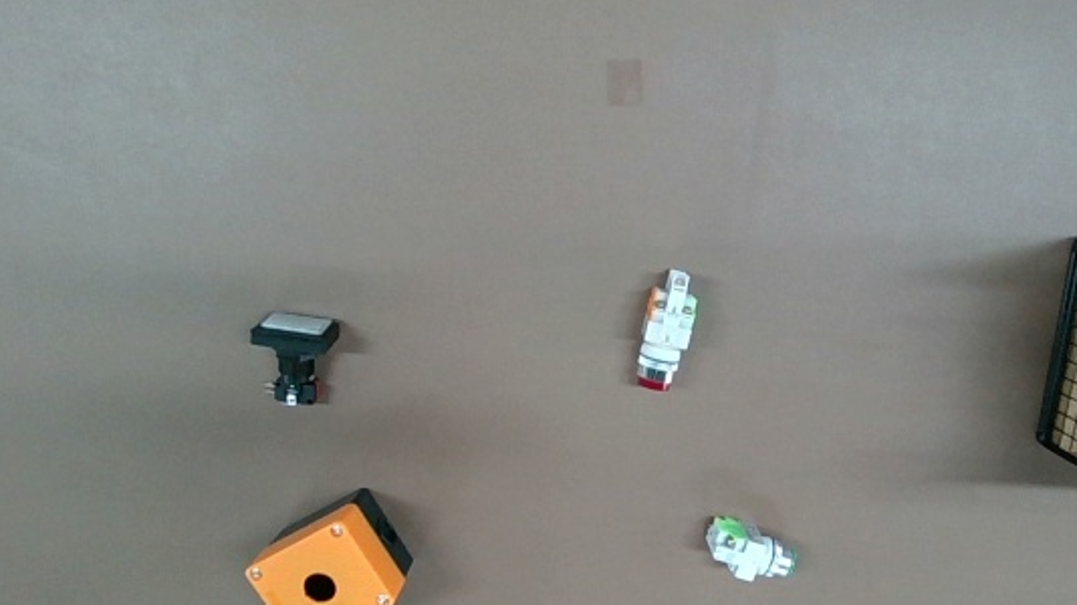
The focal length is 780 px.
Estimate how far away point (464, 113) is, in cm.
52.5
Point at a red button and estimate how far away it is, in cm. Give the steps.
Position in the image: (662, 329)
Edges: (655, 389), (680, 270)
Apparent size = sqrt((680 - 655)^2 + (389 - 270)^2) = 122 px
True size: about 8.3 cm
Depth = focal length * true size / apparent size = 780 * 8.3 / 122 = 53.1 cm
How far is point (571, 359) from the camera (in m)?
0.563
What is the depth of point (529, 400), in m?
0.569
